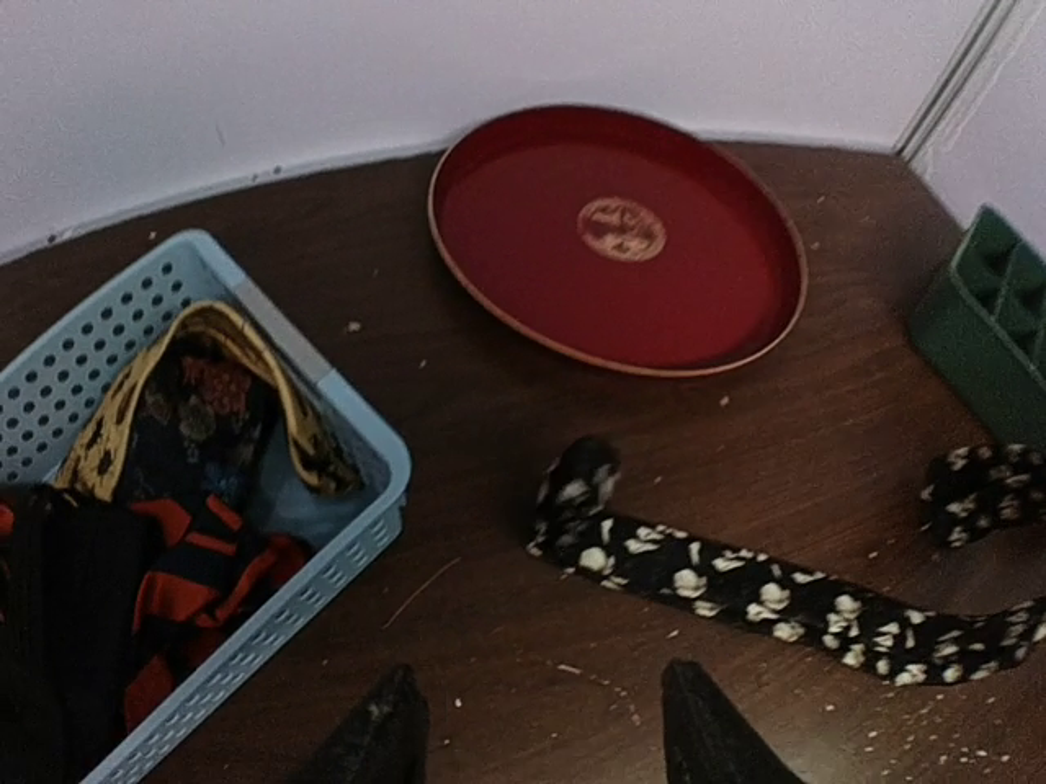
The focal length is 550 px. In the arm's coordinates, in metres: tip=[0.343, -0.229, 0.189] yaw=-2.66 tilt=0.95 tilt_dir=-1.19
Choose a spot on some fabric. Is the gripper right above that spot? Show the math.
Fabric: at (983, 489)
Where the gripper would land: (496, 685)
Offset right in the picture: about 0.322 m
Offset up in the picture: about 0.091 m
Picture right, in the arm's axes = (cos(yaw), sin(yaw)) = (cos(-2.66), sin(-2.66)) = (-0.886, -0.463)
Picture up, in the arm's axes = (-sin(yaw), cos(yaw)) = (0.463, -0.886)
Move = offset right * picture right + offset up * picture up = 0.322 * (-0.886, -0.463) + 0.091 * (0.463, -0.886) = (-0.243, -0.230) m
Target = tip + move = (0.343, -0.229) + (-0.243, -0.230) = (0.100, -0.459) m
Length of the move = sqrt((-0.243)^2 + (-0.230)^2) = 0.335 m
Lined up (within 0.02 m)? 0.335 >= 0.02, so no
